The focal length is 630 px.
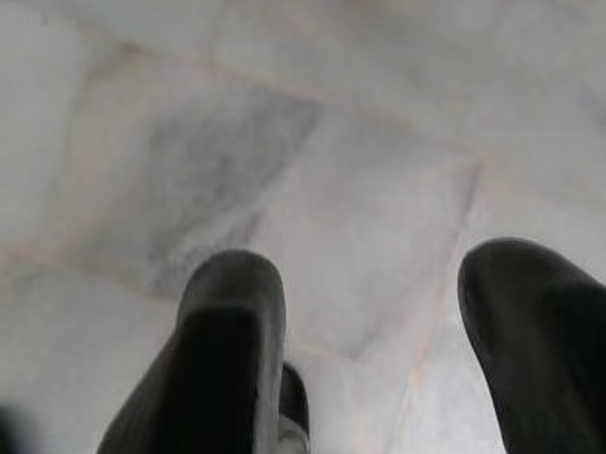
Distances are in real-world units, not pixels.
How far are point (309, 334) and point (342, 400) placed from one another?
75 millimetres

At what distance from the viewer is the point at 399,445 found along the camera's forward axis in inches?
24.33

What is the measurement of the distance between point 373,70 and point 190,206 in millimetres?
241

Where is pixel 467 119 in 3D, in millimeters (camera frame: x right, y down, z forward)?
(172, -112, 656)

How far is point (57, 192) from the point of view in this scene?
65.4cm

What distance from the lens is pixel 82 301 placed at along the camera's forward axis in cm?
63.9

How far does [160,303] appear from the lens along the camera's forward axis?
63.8 cm

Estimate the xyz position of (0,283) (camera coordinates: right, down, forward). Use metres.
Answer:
(-0.318, 0.059, 0.642)

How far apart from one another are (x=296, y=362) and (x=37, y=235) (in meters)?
0.302

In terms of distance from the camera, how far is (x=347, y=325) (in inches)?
24.89

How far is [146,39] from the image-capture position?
674 mm

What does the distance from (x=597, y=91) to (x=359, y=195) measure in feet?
0.897

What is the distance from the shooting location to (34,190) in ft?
2.147

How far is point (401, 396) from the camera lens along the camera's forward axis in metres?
0.623

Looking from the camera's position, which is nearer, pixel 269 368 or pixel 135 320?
pixel 269 368

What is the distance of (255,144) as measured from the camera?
0.657 meters

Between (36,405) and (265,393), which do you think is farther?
(36,405)

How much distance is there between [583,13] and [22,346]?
68.8 centimetres

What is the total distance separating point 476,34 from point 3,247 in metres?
0.550

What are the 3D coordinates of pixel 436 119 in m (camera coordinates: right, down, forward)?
(0.140, -0.112, 0.656)

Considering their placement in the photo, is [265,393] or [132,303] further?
[132,303]
